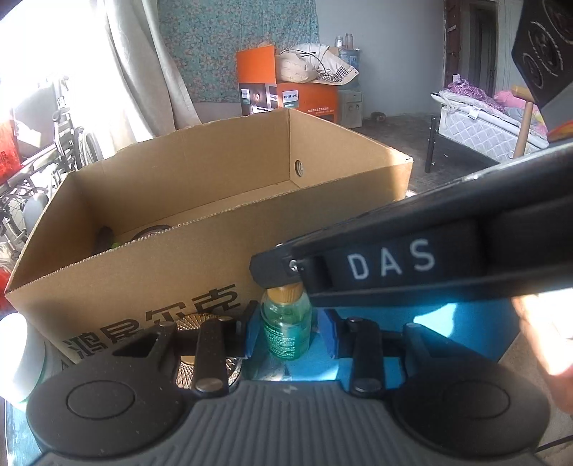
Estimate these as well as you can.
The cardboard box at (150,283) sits 145 millimetres from the camera.
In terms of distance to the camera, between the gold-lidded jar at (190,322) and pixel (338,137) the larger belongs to pixel (338,137).
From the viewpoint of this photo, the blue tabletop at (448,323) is 201 millimetres away.
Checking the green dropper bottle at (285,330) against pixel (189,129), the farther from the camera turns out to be pixel (189,129).
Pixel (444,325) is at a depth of 200 millimetres.
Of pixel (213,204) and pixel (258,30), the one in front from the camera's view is pixel (213,204).
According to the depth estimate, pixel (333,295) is 76 millimetres from the camera.
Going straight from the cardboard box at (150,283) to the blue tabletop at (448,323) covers 237 millimetres.
